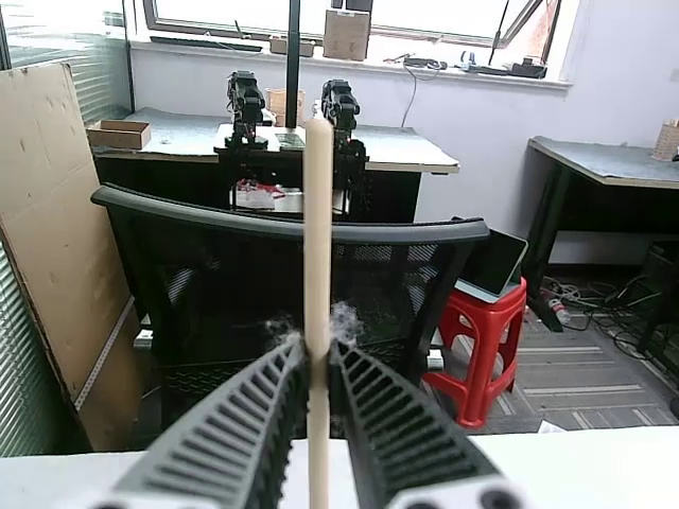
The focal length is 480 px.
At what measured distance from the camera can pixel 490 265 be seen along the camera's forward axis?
146.5 cm

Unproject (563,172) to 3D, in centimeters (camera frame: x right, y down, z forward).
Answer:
(99.2, -36.9, 213.2)

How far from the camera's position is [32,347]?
41.88 inches

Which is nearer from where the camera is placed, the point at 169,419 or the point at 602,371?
the point at 169,419

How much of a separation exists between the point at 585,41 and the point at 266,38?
137.4 cm

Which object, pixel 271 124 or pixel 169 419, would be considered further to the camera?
pixel 271 124

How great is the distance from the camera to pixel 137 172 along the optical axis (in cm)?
151.9

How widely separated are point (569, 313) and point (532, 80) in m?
1.074

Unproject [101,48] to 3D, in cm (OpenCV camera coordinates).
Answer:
(-80.8, -70.2, 162.8)

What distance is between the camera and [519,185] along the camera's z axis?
2.341 m

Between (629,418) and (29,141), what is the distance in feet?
6.437

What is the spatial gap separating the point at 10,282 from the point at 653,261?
7.698ft

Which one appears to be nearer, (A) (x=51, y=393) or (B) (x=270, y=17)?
(A) (x=51, y=393)

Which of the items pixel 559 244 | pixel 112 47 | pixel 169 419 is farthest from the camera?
pixel 559 244

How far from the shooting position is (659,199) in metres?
2.300

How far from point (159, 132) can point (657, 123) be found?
2.221 metres

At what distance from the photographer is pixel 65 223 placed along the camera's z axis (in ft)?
3.864

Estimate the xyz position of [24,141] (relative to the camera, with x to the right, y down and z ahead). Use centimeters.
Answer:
(-68.4, -24.7, 104.2)

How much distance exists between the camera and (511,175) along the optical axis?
231.5cm

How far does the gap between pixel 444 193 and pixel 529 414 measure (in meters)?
1.092

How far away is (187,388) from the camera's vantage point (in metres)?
0.790

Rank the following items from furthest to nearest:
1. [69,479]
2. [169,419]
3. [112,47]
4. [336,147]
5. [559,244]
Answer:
[559,244] → [112,47] → [336,147] → [169,419] → [69,479]

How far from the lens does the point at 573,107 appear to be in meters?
2.208
